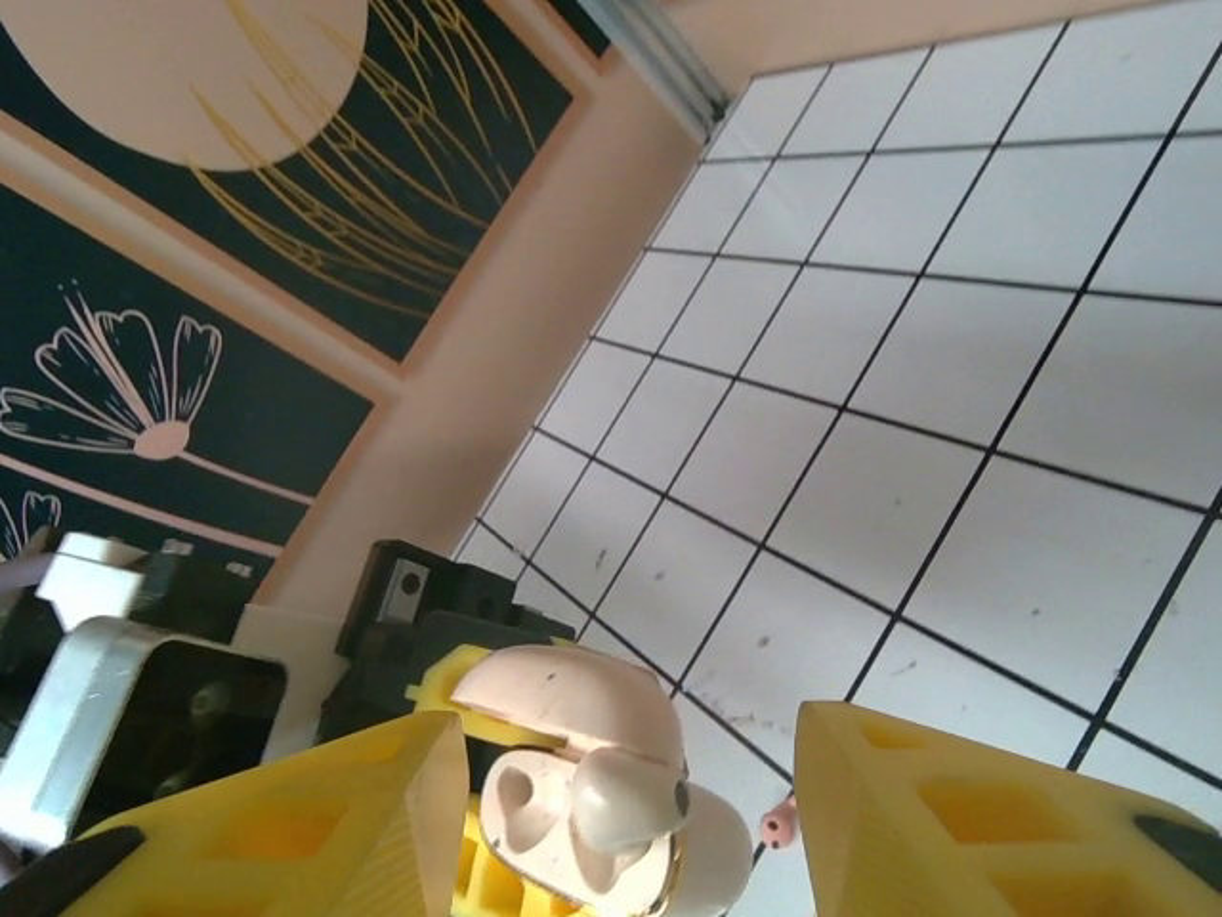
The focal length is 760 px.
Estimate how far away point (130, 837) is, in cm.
6.2
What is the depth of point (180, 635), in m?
0.147
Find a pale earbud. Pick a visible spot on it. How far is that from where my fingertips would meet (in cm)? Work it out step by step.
Where the fingertips would meet: pixel (627, 744), depth ≈ 9.3 cm
Pale earbud: pixel (631, 801), depth ≈ 11.1 cm
Forward = object depth − fingertip depth = 11.1 − 9.3 = 1.8 cm
Right of the fingertips ≈ 0.1 cm
Down from the fingertips ≈ 1.5 cm
Straight-line distance = √(forward² + right² + down²) = √(1.8² + 0.1² + 1.5²) = 2.3 cm
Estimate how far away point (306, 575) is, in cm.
71.2
